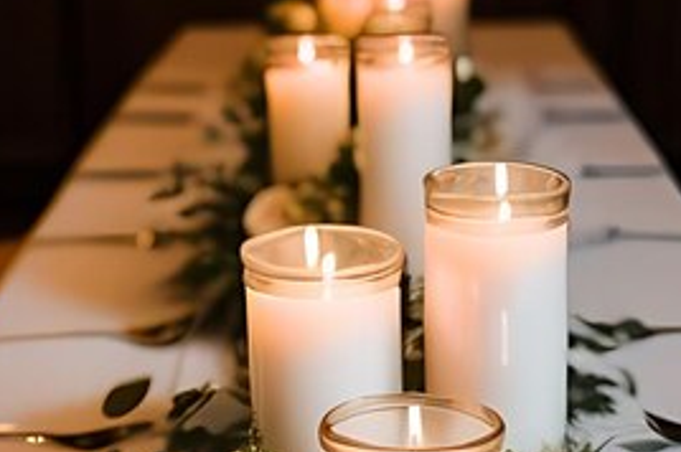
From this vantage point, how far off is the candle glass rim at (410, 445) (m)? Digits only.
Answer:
1.58
